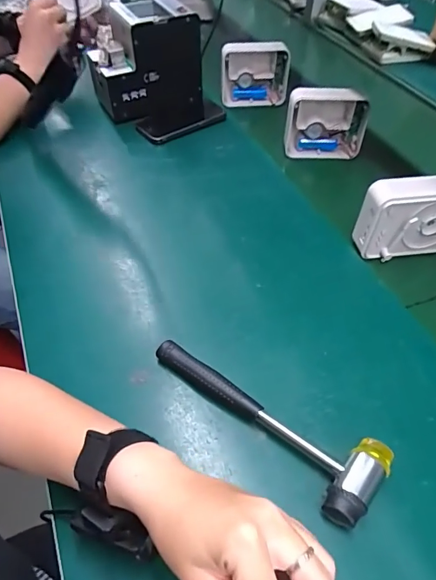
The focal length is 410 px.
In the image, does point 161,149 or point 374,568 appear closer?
point 374,568

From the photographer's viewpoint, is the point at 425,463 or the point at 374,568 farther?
the point at 425,463

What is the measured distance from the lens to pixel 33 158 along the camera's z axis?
76.0 centimetres

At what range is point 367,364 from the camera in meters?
0.447

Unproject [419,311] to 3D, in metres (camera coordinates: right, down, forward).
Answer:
(0.256, 0.031, 0.526)

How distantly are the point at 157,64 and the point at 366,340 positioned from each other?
0.624 meters

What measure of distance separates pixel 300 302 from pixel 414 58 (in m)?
0.866

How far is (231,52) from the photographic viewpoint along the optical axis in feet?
2.814

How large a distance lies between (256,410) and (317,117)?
0.547 metres

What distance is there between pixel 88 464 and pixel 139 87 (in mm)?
730

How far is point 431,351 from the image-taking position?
477 mm

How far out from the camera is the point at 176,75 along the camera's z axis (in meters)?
0.827

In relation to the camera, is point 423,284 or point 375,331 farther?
point 423,284

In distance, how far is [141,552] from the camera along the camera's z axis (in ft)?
0.869

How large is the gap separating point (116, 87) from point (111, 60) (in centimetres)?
6.0

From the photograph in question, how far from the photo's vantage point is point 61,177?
28.68 inches

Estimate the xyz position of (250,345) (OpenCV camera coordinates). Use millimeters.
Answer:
(37, 68, 473)

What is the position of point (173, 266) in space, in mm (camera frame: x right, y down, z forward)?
(-60, -26, 563)

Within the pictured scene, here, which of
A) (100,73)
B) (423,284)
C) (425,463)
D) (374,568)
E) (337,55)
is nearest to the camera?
(374,568)

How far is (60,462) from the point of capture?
0.305m

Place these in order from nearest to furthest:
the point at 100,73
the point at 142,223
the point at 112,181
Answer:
the point at 142,223, the point at 112,181, the point at 100,73

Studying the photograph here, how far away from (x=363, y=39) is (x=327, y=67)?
13.3 centimetres

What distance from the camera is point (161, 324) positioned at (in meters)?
0.492
